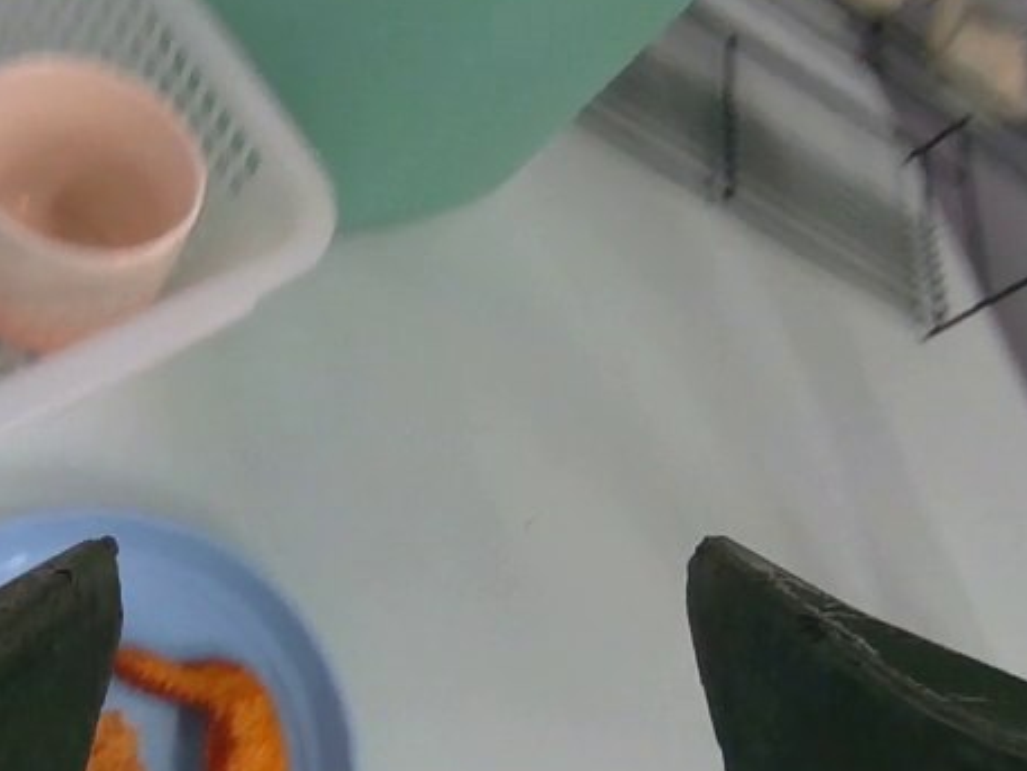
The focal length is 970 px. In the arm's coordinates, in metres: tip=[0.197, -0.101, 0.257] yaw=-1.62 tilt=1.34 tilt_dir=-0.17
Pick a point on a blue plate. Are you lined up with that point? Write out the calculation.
Blue plate: pixel (205, 608)
Going straight down, the gripper lands at: (105, 752)
Offset right in the picture ≈ 0.030 m
Offset up in the picture ≈ 0.056 m
Picture right, in the arm's axes = (cos(yaw), sin(yaw)) = (cos(-1.62), sin(-1.62)) = (-0.049, -0.999)
Picture up, in the arm's axes = (-sin(yaw), cos(yaw)) = (0.999, -0.049)
Move = offset right * picture right + offset up * picture up = 0.030 * (-0.049, -0.999) + 0.056 * (0.999, -0.049) = (0.054, -0.033) m
Target = tip + move = (0.197, -0.101) + (0.054, -0.033) = (0.251, -0.134) m
Length of the move = sqrt(0.054^2 + (-0.033)^2) = 0.063 m
Lined up (within 0.02 m)? 0.063 >= 0.02, so no
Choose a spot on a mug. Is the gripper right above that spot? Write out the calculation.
Mug: pixel (66, 205)
Going straight down, the gripper lands at: (105, 752)
Offset right in the picture ≈ -0.048 m
Offset up in the picture ≈ 0.227 m
Picture right, in the arm's axes = (cos(yaw), sin(yaw)) = (cos(-1.62), sin(-1.62)) = (-0.049, -0.999)
Picture up, in the arm's axes = (-sin(yaw), cos(yaw)) = (0.999, -0.049)
Move = offset right * picture right + offset up * picture up = -0.048 * (-0.049, -0.999) + 0.227 * (0.999, -0.049) = (0.229, 0.037) m
Target = tip + move = (0.197, -0.101) + (0.229, 0.037) = (0.426, -0.064) m
Length of the move = sqrt(0.229^2 + 0.037^2) = 0.232 m
Lined up (within 0.02 m)? 0.232 >= 0.02, so no
